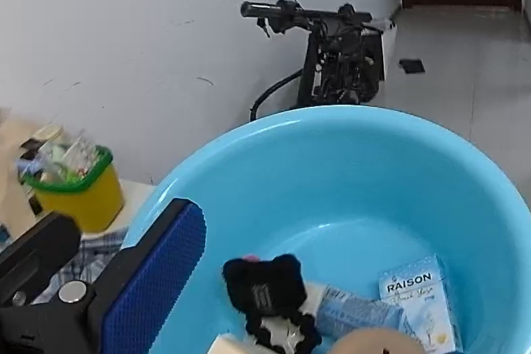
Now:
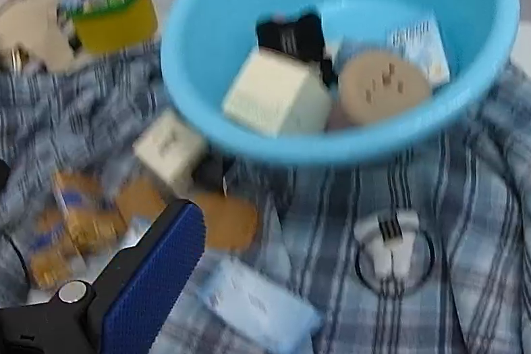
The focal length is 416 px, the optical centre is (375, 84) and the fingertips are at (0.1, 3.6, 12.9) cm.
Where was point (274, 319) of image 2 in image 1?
out of view
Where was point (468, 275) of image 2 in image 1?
out of view
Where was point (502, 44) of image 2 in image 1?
[520, 353]
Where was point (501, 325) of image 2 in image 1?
out of view
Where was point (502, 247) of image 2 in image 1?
out of view
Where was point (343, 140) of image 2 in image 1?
out of view
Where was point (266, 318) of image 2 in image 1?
out of view
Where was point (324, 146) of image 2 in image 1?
out of view
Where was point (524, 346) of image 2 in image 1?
out of view
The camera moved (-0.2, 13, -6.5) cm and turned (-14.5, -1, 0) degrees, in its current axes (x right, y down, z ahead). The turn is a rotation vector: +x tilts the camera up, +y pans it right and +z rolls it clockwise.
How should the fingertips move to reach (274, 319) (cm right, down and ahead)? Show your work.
In image 1: out of view, so can't triangulate
Depth: about 23.3 cm
Right of the camera: about -6.6 cm
Down from the camera: about 15.2 cm
From the fingertips = (right, down, depth) - fingertips = (-6.6, 15.2, 23.3) - (0.1, 3.6, 12.9) = (-6.7, 11.6, 10.4) cm
Between the fingers? no
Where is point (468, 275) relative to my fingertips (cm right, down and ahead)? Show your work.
In image 1: out of view, so can't triangulate
Depth: about 25.0 cm
Right of the camera: about 6.1 cm
Down from the camera: about 12.7 cm
From the fingertips = (right, down, depth) - fingertips = (6.1, 12.7, 25.0) - (0.1, 3.6, 12.9) = (6.0, 9.1, 12.1) cm
Between the fingers? no
